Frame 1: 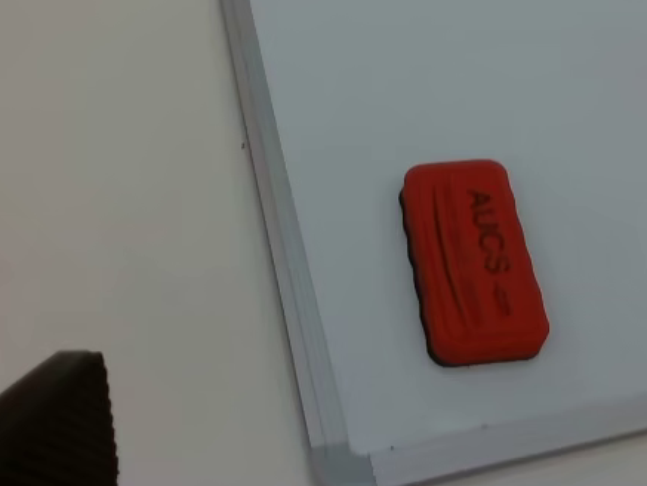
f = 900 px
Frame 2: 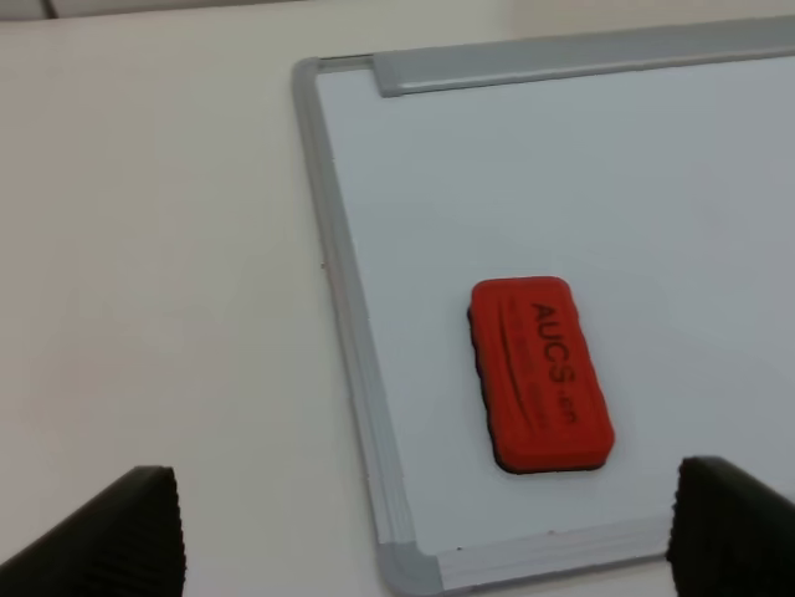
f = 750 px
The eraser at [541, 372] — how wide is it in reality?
roughly 6 centimetres
